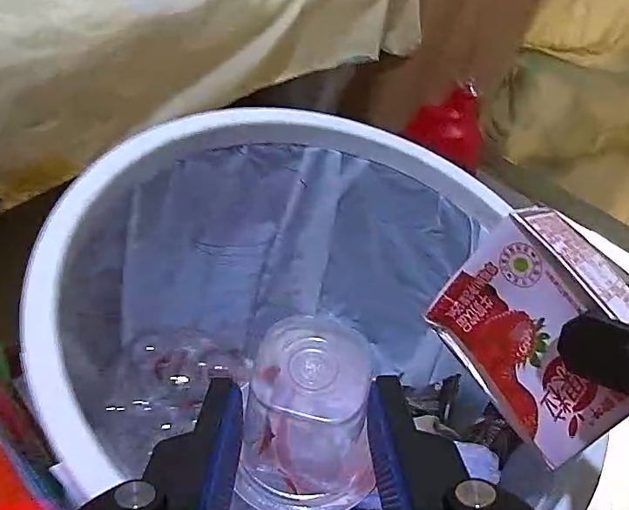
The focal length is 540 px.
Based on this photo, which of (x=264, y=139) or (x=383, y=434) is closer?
(x=383, y=434)

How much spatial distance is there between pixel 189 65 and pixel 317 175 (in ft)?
1.292

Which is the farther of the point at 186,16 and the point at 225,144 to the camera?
the point at 186,16

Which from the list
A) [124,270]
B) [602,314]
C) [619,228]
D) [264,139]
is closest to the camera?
[602,314]

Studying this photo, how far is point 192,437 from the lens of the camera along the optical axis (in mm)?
95

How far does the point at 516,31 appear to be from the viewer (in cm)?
84.8

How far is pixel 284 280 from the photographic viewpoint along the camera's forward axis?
1.077ft

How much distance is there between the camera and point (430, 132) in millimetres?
956

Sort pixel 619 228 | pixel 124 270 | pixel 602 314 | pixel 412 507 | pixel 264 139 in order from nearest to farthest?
pixel 412 507, pixel 602 314, pixel 124 270, pixel 264 139, pixel 619 228

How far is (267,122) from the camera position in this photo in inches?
10.54

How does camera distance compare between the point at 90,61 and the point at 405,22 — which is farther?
the point at 405,22

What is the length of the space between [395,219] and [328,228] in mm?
40

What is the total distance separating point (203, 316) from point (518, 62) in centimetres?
83.8

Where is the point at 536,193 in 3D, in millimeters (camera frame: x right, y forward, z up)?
(445, 1014, 123)

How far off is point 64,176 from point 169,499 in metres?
0.552

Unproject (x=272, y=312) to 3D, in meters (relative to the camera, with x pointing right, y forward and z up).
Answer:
(-0.026, 0.336, -0.036)

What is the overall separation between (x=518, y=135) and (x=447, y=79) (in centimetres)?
17.2

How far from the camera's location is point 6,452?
141mm

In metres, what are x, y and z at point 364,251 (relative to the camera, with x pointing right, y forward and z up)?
(0.030, 0.323, 0.002)

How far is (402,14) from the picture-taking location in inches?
34.55

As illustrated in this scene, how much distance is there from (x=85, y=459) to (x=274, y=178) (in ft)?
0.619

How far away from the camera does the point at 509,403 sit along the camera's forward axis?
0.530 feet

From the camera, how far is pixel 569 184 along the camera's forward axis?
3.237 feet
